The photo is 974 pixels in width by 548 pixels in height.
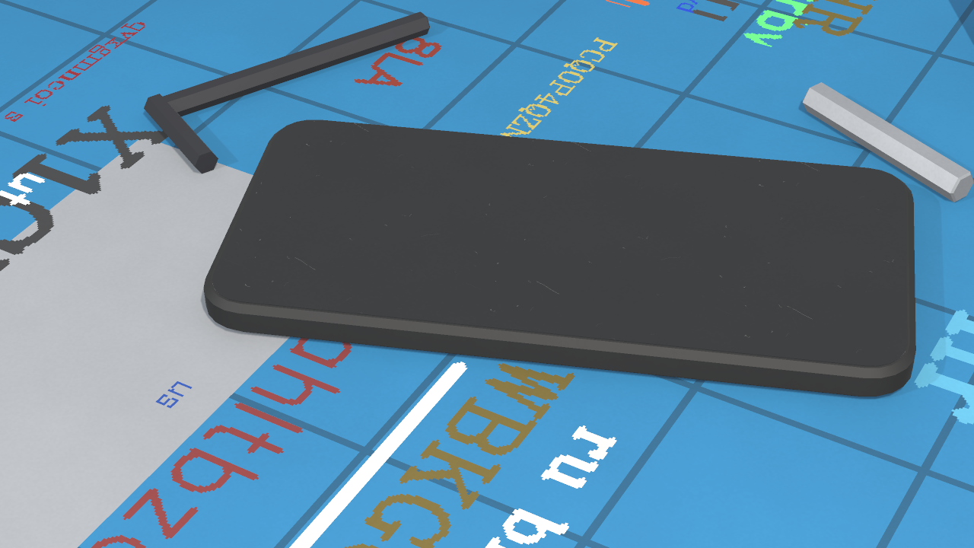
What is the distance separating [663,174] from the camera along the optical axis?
0.428 m

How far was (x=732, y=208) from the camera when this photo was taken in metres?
0.418

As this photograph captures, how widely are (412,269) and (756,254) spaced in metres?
0.076

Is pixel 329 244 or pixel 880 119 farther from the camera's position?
pixel 880 119

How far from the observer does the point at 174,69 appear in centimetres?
48.2

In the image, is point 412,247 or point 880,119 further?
point 880,119

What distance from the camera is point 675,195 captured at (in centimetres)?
42.2

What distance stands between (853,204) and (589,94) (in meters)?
0.083

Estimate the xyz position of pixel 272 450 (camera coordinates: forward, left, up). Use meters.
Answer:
(0.370, 0.044, -0.036)

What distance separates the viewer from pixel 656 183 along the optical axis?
0.426 metres

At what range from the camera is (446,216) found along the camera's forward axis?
41.7 cm

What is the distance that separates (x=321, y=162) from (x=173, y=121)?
44 mm

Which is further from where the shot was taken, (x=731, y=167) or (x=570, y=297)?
(x=731, y=167)

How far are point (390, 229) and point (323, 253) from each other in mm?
17

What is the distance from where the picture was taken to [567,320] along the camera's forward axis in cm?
38.8

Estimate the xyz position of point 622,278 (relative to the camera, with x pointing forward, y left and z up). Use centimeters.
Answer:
(39.8, -2.9, -0.1)

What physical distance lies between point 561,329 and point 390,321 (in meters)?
0.037

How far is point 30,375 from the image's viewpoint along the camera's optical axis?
0.388 metres

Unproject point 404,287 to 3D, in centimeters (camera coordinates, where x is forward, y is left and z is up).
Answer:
(39.7, 1.8, -0.3)

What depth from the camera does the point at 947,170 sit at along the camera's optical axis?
1.412 ft

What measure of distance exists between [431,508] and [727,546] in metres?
0.058
